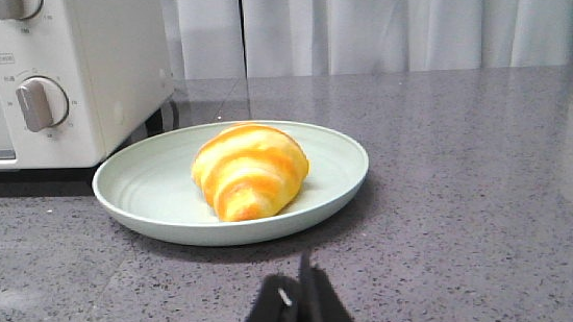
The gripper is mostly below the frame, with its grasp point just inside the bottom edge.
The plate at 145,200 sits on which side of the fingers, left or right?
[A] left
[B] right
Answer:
[A] left
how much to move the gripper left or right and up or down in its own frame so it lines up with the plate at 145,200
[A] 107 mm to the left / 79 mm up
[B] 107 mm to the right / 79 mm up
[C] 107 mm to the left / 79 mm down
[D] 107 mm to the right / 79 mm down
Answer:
[C] 107 mm to the left / 79 mm down
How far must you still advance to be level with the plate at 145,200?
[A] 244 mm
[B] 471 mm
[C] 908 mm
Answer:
[A] 244 mm
